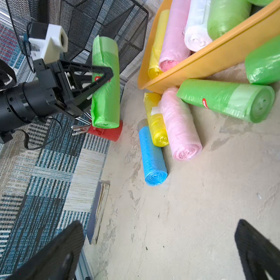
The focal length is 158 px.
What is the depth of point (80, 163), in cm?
72.1
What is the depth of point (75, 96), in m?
0.25
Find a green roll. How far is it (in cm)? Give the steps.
Location: (105, 106)
Edge pixels: (104, 128), (107, 37)
Size in pixels = sqrt((107 - 104)^2 + (128 - 37)^2) = 91 px
True size: about 15.2 cm
Depth = focal length * true size / size in pixels = 158 * 15.2 / 91 = 26.4 cm
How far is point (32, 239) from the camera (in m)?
0.61
